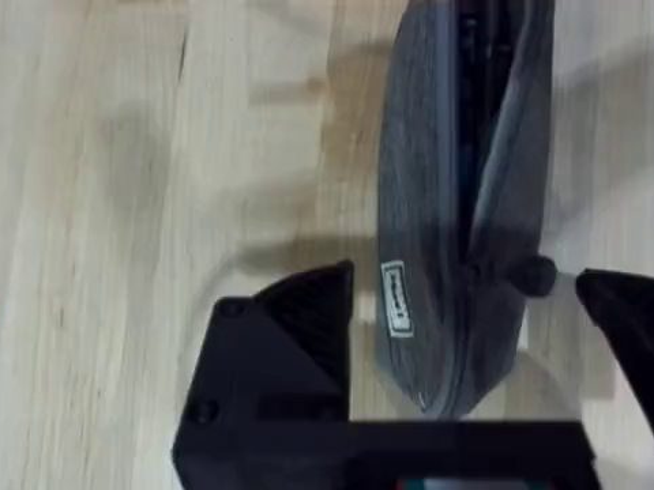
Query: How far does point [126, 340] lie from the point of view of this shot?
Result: 0.302 meters
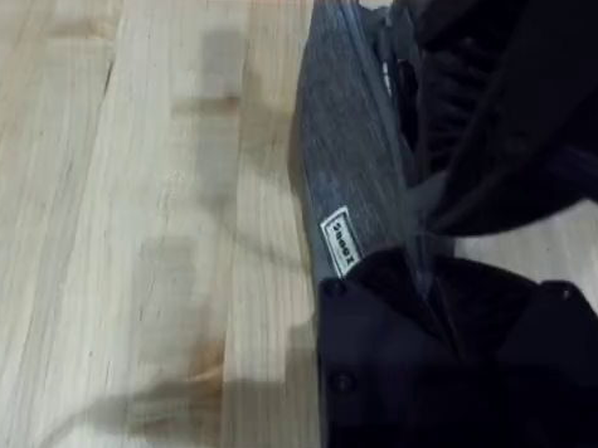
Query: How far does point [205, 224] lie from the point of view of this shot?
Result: 0.283 meters
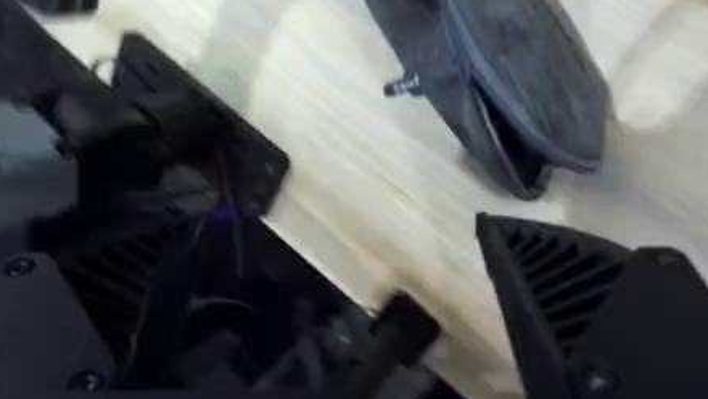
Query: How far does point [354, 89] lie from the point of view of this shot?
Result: 0.433 meters
